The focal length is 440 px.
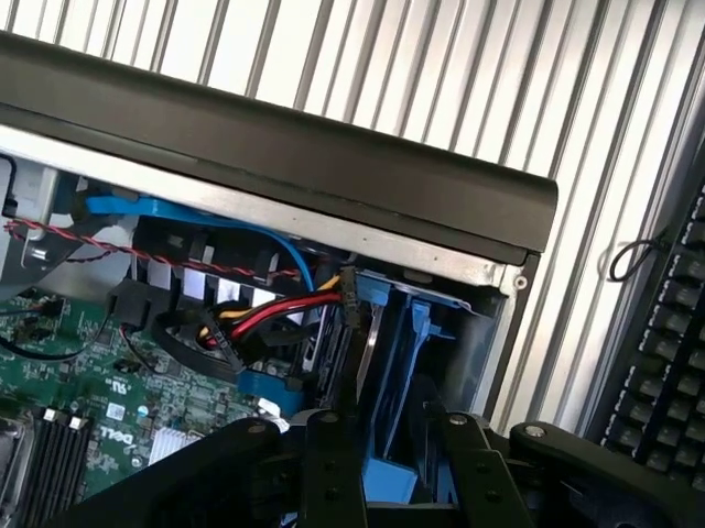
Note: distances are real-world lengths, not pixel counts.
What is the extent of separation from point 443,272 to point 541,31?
0.268 m

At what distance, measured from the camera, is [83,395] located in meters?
0.336

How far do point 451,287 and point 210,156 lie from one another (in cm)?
11.1

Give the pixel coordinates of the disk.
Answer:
(389, 484)

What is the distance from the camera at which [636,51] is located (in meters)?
0.326

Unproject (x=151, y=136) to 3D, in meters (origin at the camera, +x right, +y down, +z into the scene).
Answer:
(-0.079, -0.052, 0.169)

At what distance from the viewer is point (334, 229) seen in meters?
0.168

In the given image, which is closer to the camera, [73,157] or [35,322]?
[73,157]

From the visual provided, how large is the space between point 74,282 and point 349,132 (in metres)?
0.286

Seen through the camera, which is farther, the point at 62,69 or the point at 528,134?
the point at 528,134

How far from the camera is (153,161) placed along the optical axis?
6.74 inches

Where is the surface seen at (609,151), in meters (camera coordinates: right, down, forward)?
(0.198, -0.090, 0.330)

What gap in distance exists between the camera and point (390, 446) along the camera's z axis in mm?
211

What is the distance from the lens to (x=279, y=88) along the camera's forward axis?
0.340 meters

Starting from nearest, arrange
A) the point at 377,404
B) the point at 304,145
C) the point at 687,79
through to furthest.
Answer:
the point at 304,145
the point at 377,404
the point at 687,79

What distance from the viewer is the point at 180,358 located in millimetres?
162

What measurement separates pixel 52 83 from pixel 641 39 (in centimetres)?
38.6

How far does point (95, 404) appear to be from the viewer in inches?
13.24
